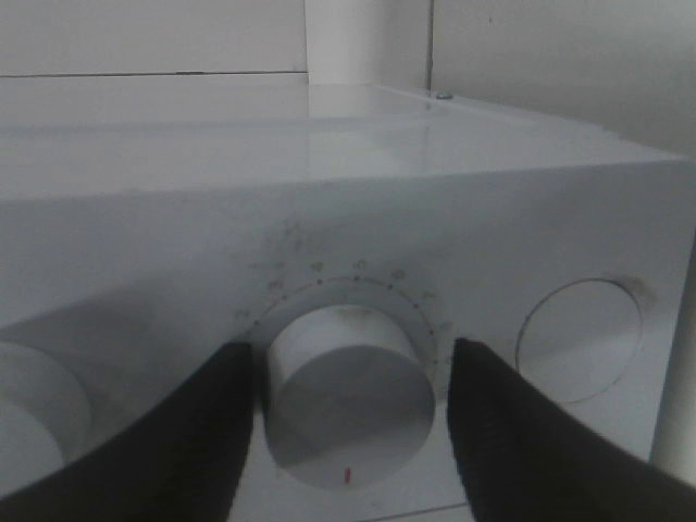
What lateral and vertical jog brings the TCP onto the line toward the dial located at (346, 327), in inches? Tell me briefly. 0.0 inches left and 0.6 inches up in the gripper frame.
